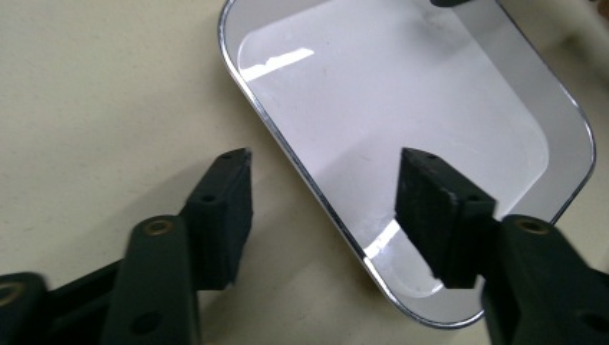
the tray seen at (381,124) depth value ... 14.5 centimetres.
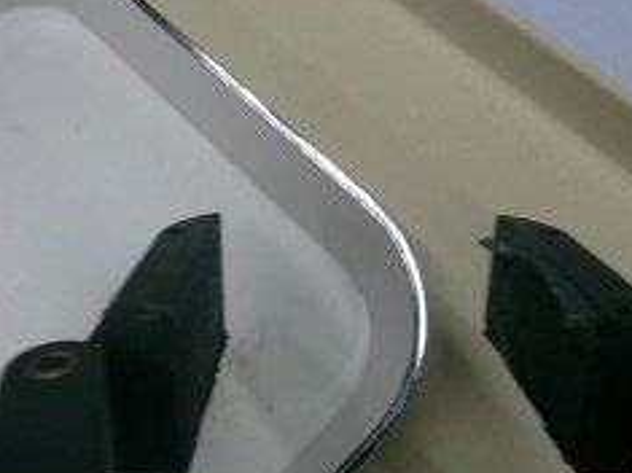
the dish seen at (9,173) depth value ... 13.4 centimetres.
